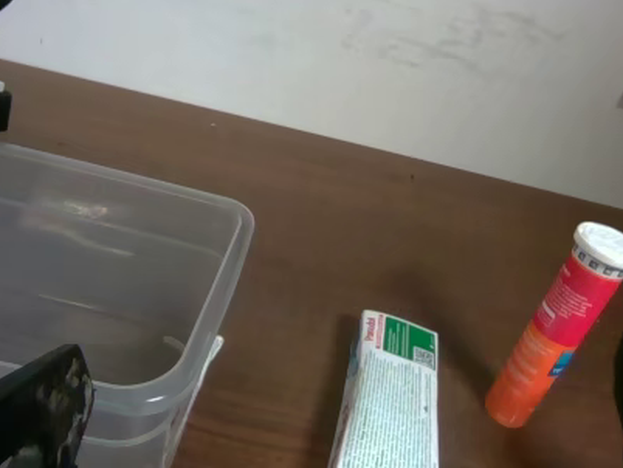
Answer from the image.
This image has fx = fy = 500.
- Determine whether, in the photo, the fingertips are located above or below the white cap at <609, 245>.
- The fingertips appear below the white cap at <609, 245> in the photo.
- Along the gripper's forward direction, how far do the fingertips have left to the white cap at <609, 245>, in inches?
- Something like 6 in.
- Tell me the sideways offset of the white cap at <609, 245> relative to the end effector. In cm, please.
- Should be 14 cm to the right.
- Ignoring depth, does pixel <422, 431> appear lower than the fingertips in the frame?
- Yes.
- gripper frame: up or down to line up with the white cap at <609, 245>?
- Shift down.
